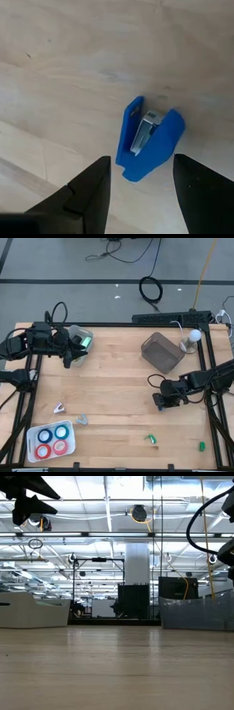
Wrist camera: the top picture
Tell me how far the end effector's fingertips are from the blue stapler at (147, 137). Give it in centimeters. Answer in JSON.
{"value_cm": 1.3}

